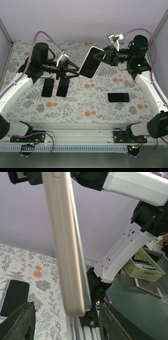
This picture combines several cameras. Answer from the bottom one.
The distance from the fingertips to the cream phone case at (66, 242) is 4.4 centimeters.
